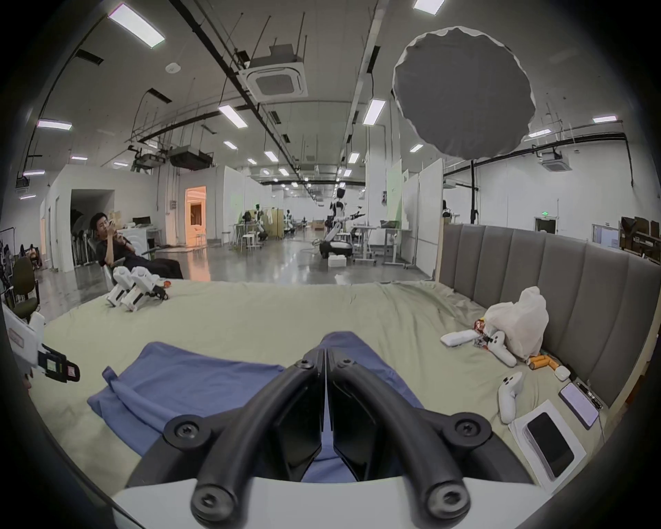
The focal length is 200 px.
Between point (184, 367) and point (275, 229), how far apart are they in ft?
22.738

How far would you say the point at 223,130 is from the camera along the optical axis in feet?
17.003

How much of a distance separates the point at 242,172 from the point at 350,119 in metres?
4.589

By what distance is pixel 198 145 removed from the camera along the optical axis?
5.121m

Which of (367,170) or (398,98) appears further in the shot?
(367,170)

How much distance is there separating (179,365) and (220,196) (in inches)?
284.59

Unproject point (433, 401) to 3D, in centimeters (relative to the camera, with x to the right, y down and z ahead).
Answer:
(20.6, 27.2, 29.3)

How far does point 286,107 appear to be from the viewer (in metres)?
5.005

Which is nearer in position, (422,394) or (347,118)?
(422,394)

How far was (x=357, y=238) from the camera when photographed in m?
4.607

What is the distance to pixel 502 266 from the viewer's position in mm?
561

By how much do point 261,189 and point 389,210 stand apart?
5.162m

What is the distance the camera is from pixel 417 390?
1.086 ft

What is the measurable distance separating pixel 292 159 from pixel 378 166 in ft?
12.429

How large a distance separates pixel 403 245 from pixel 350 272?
1.578 meters

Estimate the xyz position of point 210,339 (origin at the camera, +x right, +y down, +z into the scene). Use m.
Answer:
(-0.357, 0.218, 0.482)

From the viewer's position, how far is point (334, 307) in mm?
755

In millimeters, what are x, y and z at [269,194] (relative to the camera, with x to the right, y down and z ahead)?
(-2354, -2710, 7004)

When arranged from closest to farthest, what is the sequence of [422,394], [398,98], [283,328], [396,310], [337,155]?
[422,394], [283,328], [396,310], [398,98], [337,155]

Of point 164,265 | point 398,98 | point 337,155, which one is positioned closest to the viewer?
point 398,98

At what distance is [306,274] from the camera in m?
3.145

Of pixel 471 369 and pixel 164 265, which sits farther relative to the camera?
pixel 164 265

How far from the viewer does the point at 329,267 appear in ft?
11.723
